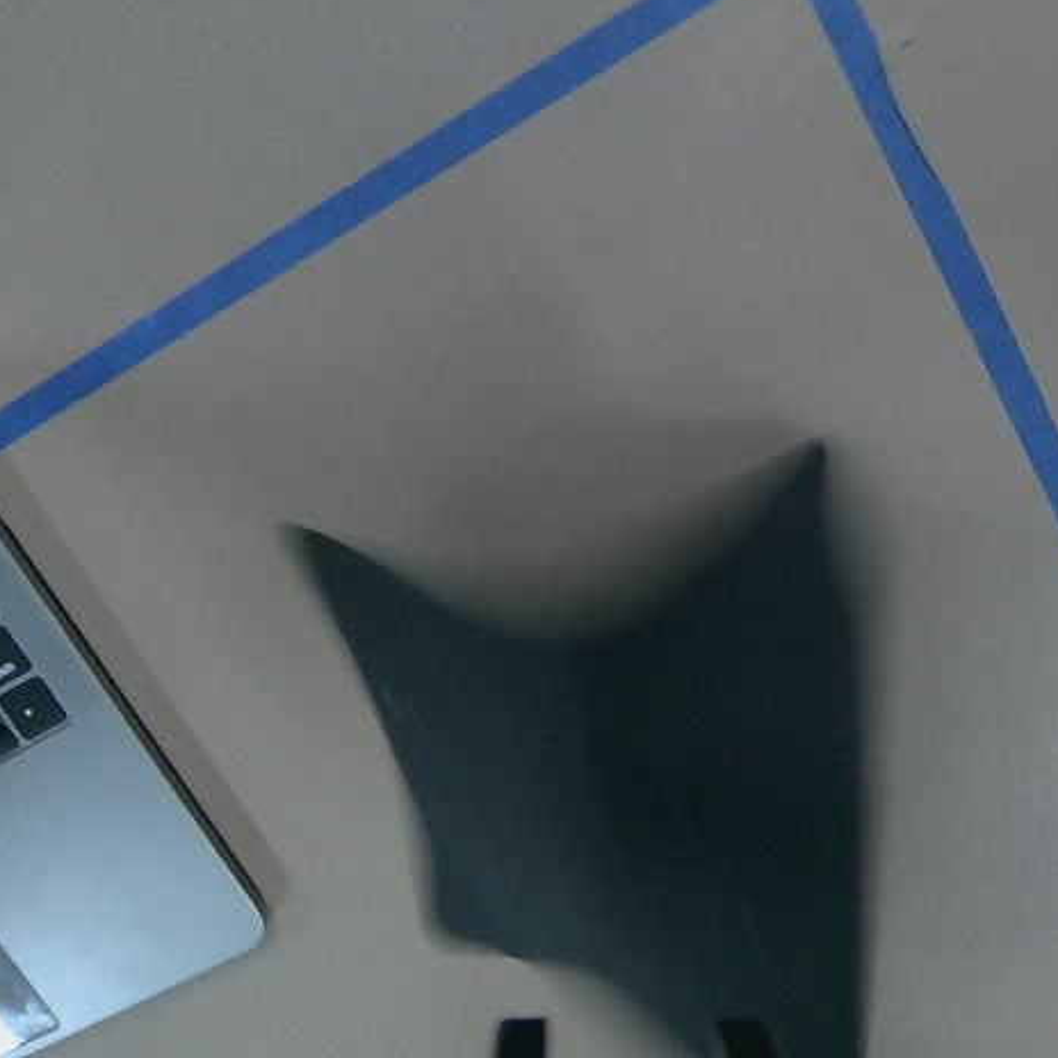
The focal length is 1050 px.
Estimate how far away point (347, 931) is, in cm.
34.2
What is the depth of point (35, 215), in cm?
29.1
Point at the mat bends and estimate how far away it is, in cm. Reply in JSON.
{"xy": [655, 764], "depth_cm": 31.8}
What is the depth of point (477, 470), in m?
0.299
